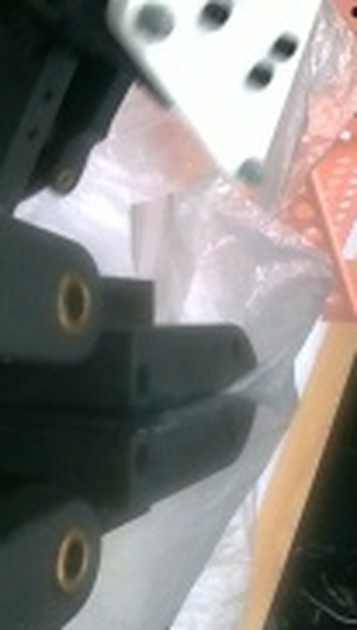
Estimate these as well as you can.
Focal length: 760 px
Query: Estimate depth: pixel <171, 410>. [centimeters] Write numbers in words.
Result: nine centimetres
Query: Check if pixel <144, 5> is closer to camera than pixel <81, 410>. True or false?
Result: false
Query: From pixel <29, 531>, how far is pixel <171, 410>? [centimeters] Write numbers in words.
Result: three centimetres
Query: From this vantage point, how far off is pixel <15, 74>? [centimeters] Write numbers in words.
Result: seventeen centimetres
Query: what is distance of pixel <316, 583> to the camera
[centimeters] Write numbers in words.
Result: one hundred eighty-nine centimetres
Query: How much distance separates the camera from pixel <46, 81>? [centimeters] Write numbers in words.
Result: eighteen centimetres
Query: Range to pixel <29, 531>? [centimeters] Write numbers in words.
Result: seven centimetres
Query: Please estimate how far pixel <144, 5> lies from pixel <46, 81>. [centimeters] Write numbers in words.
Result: six centimetres
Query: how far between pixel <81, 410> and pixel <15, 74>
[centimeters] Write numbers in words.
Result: twelve centimetres
